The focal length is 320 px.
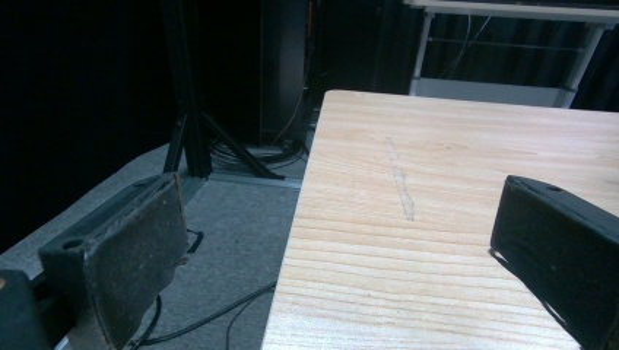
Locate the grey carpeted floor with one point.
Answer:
[227,241]

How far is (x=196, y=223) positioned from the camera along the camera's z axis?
2.725 feet

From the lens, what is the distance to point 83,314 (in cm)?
5.7

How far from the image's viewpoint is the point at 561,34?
1.174m
